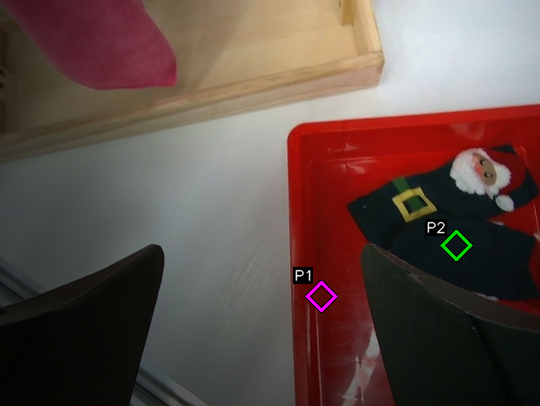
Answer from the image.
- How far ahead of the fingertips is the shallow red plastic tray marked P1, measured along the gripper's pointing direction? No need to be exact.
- 3 in
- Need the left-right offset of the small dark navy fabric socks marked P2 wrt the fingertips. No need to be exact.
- 8 in right
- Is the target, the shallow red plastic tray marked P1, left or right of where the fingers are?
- Right
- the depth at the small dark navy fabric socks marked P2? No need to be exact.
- 14 in
